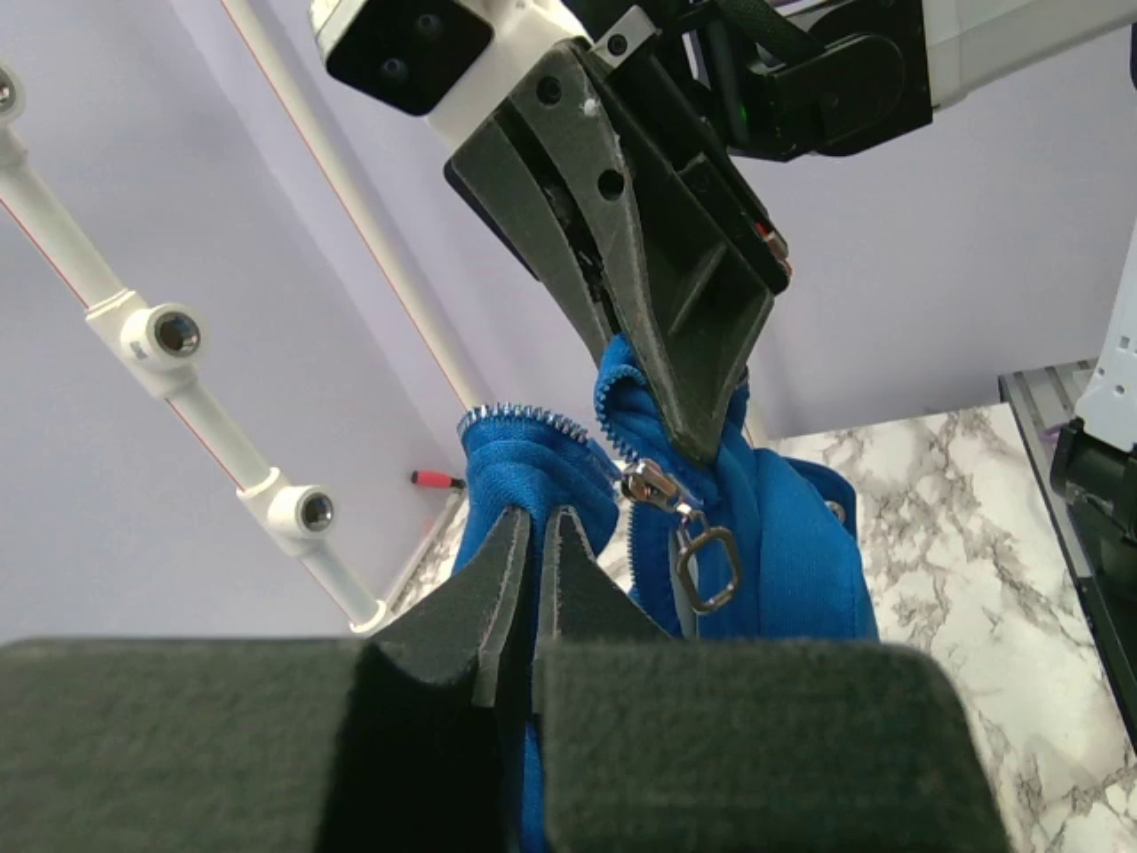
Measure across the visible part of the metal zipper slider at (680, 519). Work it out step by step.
Actual span ≈ 4.1 cm
Edge pixels: (646, 461), (728, 599)
Span in pixels = √((728 - 646)² + (599 - 461)²) = 161 px
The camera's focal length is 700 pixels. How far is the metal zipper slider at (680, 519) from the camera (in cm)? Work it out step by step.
Distance = focal length × actual span / span in pixels = 700 × 4.1 / 161 = 17.8 cm
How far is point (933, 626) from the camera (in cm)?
56.3
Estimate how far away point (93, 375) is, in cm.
63.3
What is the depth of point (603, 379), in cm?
17.8
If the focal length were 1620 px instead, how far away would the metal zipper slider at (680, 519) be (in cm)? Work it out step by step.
Distance = focal length × actual span / span in pixels = 1620 × 4.1 / 161 = 41.3 cm
